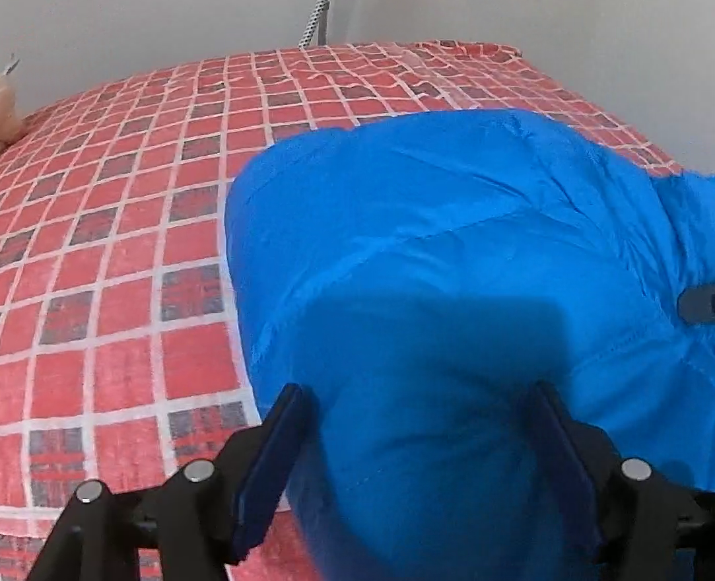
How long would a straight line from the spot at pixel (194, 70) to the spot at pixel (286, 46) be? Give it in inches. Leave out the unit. 19.1
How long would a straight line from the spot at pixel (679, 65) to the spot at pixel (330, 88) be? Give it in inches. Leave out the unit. 45.5
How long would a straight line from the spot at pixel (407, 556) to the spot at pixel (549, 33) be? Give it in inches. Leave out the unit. 60.6
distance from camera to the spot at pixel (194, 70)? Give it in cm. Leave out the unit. 58.2
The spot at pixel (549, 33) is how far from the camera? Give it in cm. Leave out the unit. 109.5
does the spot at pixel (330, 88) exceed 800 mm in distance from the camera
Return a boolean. false
